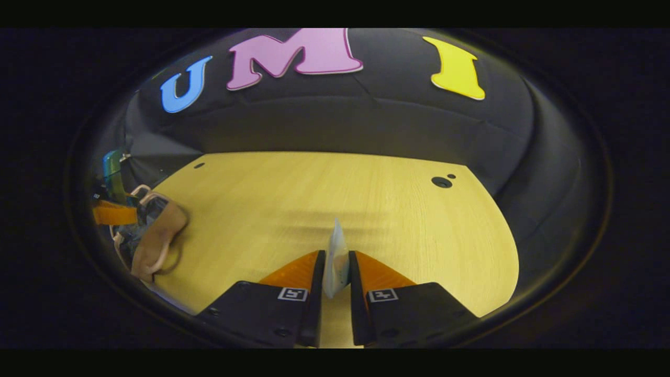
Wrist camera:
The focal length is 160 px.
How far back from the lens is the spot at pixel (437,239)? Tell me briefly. The distance from the camera to the spot at pixel (437,239) is 19.1cm.
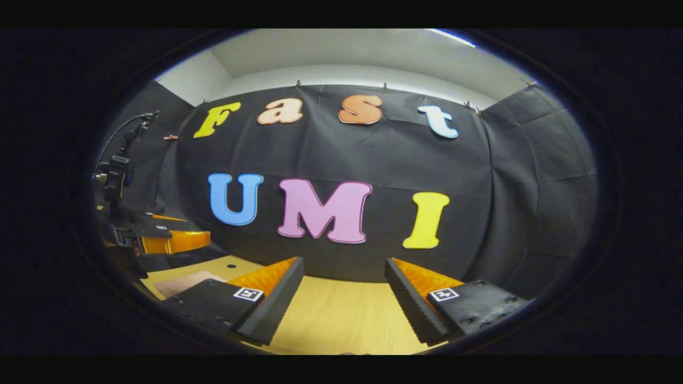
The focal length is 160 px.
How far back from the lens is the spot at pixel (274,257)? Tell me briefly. The distance from the camera to the spot at pixel (274,257) is 68.7cm.
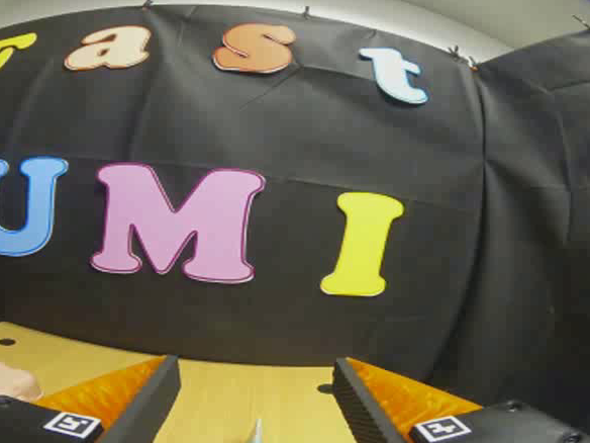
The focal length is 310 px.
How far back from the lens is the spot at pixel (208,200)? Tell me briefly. The distance from the camera to the spot at pixel (208,200) is 63.6cm.
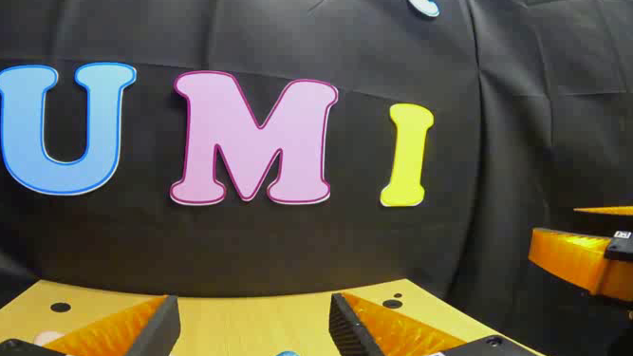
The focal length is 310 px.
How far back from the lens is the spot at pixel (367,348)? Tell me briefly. The distance from the camera to the spot at pixel (367,348) is 9.3cm.
